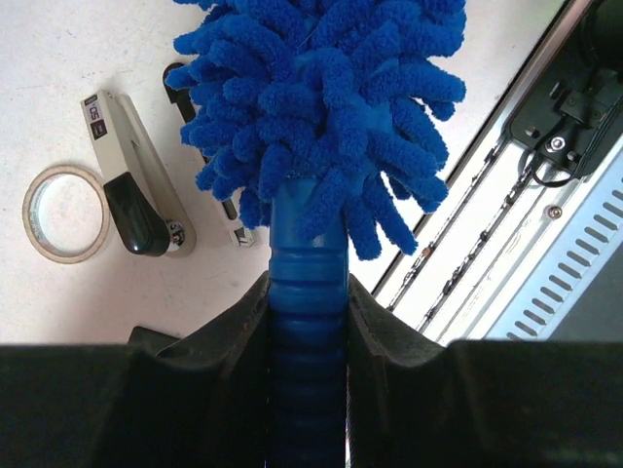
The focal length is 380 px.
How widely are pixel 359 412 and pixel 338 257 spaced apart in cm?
4.3

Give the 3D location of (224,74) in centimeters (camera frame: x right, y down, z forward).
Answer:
(-2.6, -4.8, 11.5)

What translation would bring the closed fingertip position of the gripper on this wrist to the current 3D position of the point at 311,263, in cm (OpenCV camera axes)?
(0.2, -0.9, -3.7)

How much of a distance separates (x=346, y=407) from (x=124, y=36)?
36.8 centimetres

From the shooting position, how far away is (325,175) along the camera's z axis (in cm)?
11.0

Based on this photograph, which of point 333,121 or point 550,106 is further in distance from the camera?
point 550,106

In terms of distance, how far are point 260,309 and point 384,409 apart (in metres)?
0.049

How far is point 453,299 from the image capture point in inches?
12.15

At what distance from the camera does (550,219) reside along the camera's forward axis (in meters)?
0.292

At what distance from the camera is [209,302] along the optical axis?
34.3cm

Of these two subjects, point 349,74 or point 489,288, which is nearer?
point 349,74

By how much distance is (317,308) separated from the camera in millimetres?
112

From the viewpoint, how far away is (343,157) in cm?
10.5

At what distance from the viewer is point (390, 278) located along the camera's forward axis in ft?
1.038

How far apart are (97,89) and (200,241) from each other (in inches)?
6.68

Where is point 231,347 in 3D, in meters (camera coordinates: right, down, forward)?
(-0.016, 0.023, 0.077)

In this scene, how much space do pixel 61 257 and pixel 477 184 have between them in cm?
37.4

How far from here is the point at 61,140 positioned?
1.170 ft

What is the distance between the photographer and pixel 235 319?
3.75 inches

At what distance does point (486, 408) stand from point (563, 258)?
1.026ft

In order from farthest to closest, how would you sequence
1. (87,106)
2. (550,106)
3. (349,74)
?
1. (87,106)
2. (550,106)
3. (349,74)

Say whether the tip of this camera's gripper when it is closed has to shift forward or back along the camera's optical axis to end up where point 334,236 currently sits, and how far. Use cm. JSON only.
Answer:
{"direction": "back", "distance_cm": 3.5}

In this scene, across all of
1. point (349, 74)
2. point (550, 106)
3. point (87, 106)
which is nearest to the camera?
point (349, 74)

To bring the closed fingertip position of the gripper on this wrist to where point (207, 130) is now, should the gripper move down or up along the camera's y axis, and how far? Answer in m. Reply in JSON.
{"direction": "up", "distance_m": 0.048}

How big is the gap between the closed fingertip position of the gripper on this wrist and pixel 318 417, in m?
0.053

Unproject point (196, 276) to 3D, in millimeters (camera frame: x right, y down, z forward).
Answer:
(-104, 38, 344)

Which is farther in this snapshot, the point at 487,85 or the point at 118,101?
the point at 118,101
